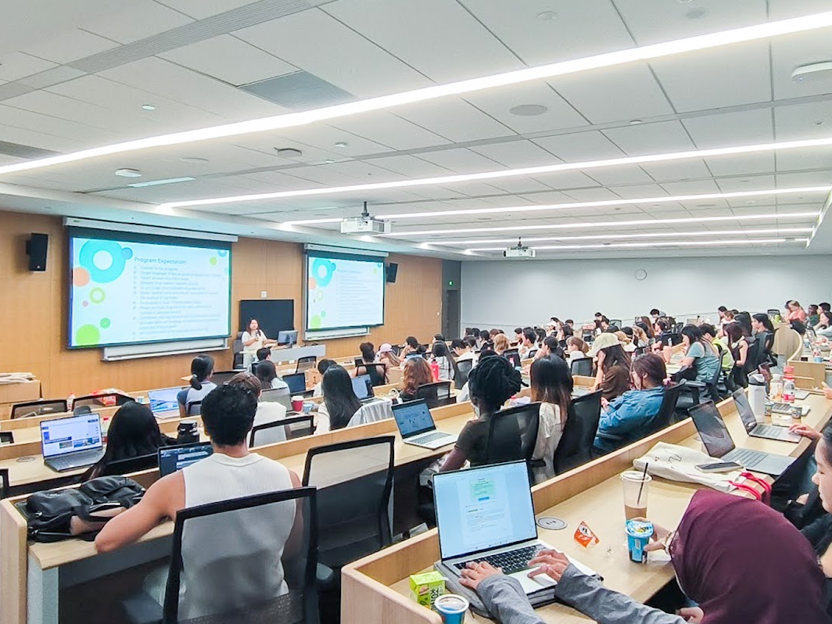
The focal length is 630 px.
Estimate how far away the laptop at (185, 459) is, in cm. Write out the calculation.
Edges: (158, 463), (212, 449)
Physical size parallel to the image plane ≈ 26.1 cm
Size in pixels = √((212 - 158)² + (463 - 449)²) = 56 px
Distance = focal length × physical size / size in pixels = 630 × 26.1 / 56 = 293.6 cm
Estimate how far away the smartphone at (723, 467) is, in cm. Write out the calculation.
Edges: (699, 468), (741, 465)
Physical size parallel to the image plane ≈ 20.3 cm
Size in pixels = √((741 - 699)² + (468 - 465)²) = 42 px
Distance = focal length × physical size / size in pixels = 630 × 20.3 / 42 = 304.5 cm
